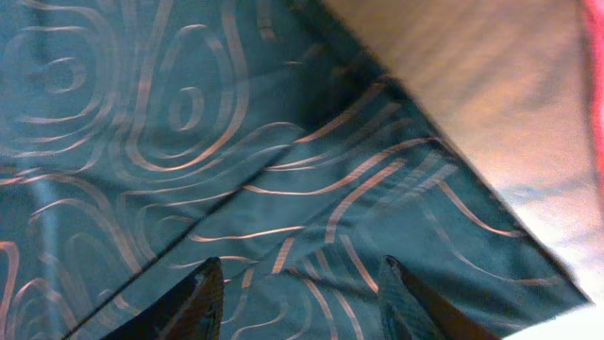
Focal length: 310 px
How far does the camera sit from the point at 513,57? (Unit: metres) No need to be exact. Close to 0.13 m.
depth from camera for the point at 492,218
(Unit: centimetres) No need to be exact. Depth: 14 cm.
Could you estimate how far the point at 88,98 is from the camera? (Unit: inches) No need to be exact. I'd estimate 8 in.
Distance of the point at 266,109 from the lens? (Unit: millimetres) That's 162 mm.
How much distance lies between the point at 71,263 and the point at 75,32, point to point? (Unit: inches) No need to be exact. Somewhere around 7 in.
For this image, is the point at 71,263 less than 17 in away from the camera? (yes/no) Yes
